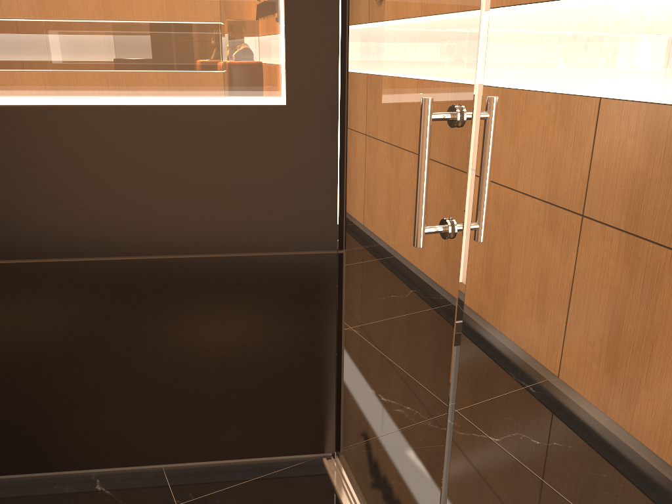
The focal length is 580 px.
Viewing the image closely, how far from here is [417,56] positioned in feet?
4.44

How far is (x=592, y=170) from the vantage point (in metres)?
2.53

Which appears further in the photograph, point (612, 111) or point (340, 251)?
point (612, 111)

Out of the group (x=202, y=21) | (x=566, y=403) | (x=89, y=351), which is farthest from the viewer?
(x=566, y=403)

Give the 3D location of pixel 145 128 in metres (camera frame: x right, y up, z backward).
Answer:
(-0.62, 0.40, -1.90)

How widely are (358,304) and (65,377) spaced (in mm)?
1135

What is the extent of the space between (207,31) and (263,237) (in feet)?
2.29

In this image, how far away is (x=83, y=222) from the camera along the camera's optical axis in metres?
1.98

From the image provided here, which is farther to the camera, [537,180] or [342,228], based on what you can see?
[537,180]

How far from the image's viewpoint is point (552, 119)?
276cm

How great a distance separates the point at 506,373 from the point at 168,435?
1.78m

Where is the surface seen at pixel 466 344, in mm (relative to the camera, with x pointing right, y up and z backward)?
(766, -546, -3420)

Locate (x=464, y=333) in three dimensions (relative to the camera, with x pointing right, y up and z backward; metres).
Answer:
(0.78, -0.50, -3.55)

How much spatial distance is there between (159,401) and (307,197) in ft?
3.21

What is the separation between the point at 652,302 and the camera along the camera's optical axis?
228cm

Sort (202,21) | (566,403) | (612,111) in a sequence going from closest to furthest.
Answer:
(202,21), (612,111), (566,403)

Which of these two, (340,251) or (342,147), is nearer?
(342,147)

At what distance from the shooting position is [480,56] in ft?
3.64

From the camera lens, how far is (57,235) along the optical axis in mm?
1979

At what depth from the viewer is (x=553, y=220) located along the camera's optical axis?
281 cm

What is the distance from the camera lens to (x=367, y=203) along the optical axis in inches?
69.4

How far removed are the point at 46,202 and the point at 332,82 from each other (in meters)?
1.03

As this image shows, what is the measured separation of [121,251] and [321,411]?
0.99 m
